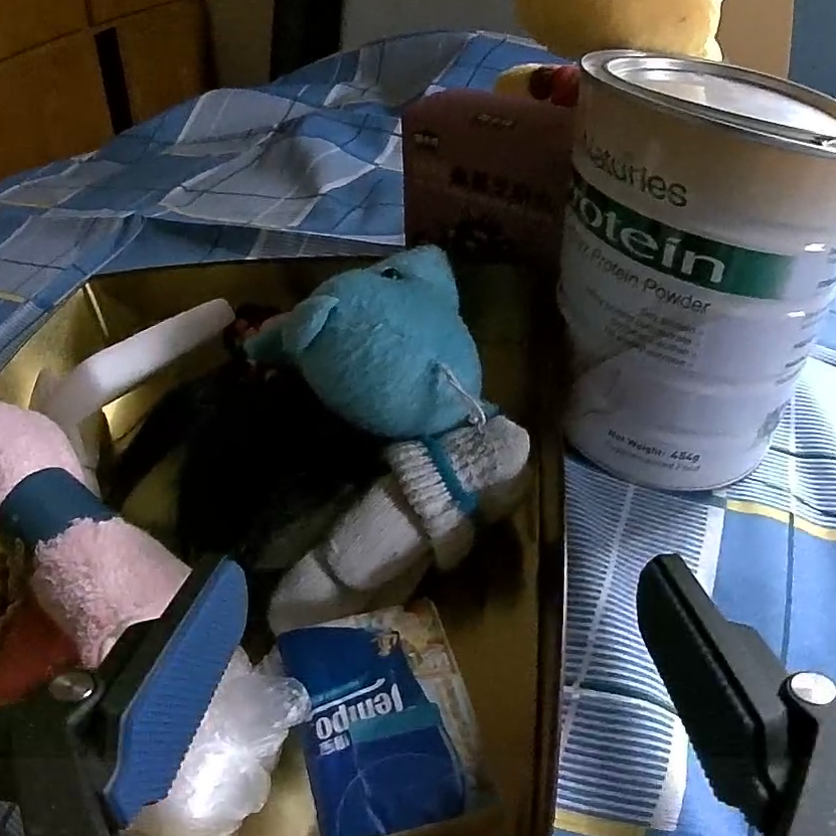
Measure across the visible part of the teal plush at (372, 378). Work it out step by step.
Real size ≈ 5.9 cm
Edges: (337, 274), (393, 439)
Size in pixels = √((393 − 337)² + (439 − 274)²) = 174 px
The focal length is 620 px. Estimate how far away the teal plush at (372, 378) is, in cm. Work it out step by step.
Depth = focal length × real size / size in pixels = 620 × 5.9 / 174 = 21.0 cm
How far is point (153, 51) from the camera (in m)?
1.097
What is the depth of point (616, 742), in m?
0.171
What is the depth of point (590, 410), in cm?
26.1
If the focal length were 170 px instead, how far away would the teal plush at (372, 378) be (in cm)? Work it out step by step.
Depth = focal length × real size / size in pixels = 170 × 5.9 / 174 = 5.8 cm
